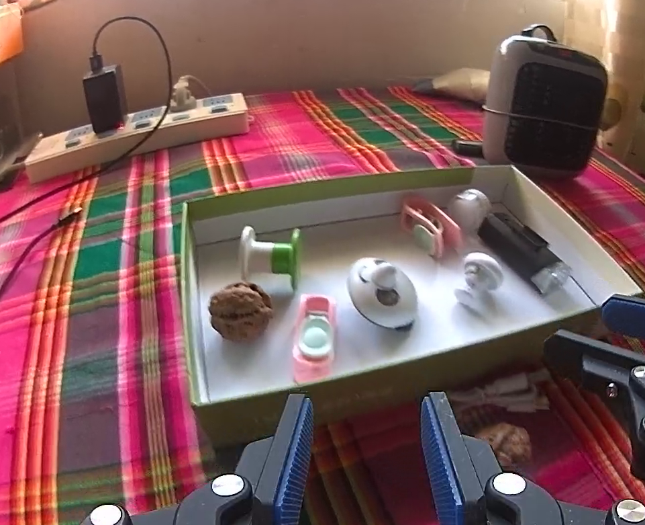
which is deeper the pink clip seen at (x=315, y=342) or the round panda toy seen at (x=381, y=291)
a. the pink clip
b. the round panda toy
b
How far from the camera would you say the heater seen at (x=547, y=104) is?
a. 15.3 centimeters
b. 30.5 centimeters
b
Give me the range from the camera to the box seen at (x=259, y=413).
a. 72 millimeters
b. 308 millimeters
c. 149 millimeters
c
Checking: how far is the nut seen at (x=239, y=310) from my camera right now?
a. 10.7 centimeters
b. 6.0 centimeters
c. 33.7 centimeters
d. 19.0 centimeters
d
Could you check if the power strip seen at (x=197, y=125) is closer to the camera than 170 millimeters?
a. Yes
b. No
b
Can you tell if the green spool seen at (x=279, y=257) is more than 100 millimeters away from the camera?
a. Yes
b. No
a
